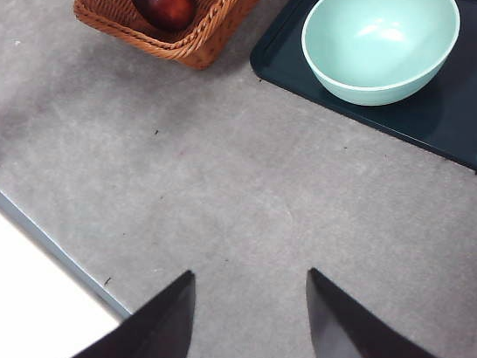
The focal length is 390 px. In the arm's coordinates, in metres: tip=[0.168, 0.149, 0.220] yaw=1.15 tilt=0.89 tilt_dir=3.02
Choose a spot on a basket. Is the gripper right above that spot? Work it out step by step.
Basket: at (208, 32)
Going straight down, the gripper lands at: (338, 343)
Gap right in the picture ≈ -0.084 m
Gap up in the picture ≈ 0.265 m
Picture right, in the arm's axes = (cos(yaw), sin(yaw)) = (cos(1.15), sin(1.15)) = (0.408, 0.913)
Picture up, in the arm's axes = (-sin(yaw), cos(yaw)) = (-0.913, 0.408)
Move = gap right · picture right + gap up · picture up = -0.084 · (0.408, 0.913) + 0.265 · (-0.913, 0.408) = (-0.276, 0.031) m
Target = tip + move = (0.168, 0.149) + (-0.276, 0.031) = (-0.108, 0.180) m
Length of the move = √((-0.276)² + 0.031²) = 0.278 m
Lined up (within 0.02 m)? 0.278 ≥ 0.02, so no
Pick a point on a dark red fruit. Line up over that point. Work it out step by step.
Dark red fruit: at (165, 1)
Going straight down, the gripper lands at: (338, 343)
Gap right in the picture ≈ -0.138 m
Gap up in the picture ≈ 0.330 m
Picture right, in the arm's axes = (cos(yaw), sin(yaw)) = (cos(1.15), sin(1.15)) = (0.408, 0.913)
Picture up, in the arm's axes = (-sin(yaw), cos(yaw)) = (-0.913, 0.408)
Move = gap right · picture right + gap up · picture up = -0.138 · (0.408, 0.913) + 0.330 · (-0.913, 0.408) = (-0.358, 0.009) m
Target = tip + move = (0.168, 0.149) + (-0.358, 0.009) = (-0.190, 0.158) m
Length of the move = √((-0.358)² + 0.009²) = 0.358 m
Lined up before moving (within 0.02 m)? 0.358 ≥ 0.02, so no
